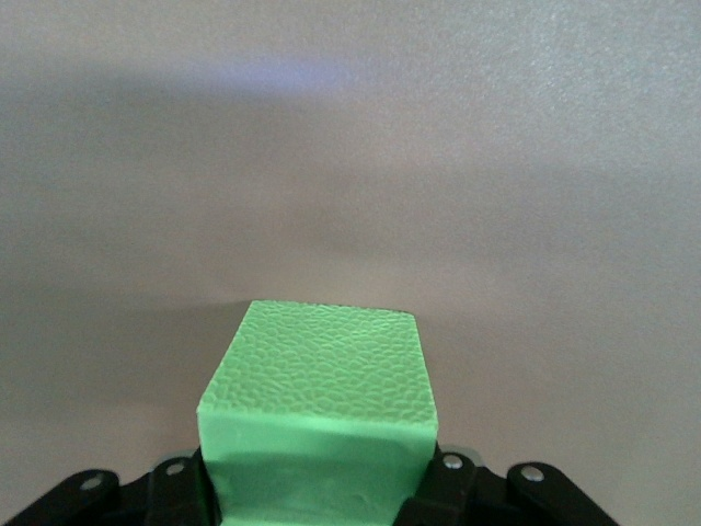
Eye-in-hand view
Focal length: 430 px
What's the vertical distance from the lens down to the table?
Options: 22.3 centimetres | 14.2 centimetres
14.2 centimetres
